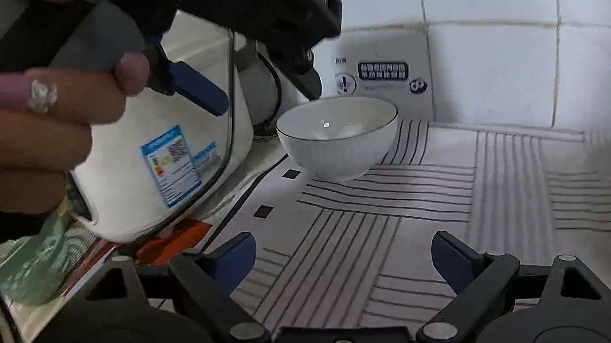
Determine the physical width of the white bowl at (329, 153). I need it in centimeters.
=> around 11.0 centimetres
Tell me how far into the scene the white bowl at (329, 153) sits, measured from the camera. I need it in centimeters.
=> around 29.5 centimetres
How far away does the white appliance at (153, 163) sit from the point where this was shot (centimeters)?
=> around 26.8 centimetres
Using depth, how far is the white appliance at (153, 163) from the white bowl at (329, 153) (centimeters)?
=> around 16.6 centimetres
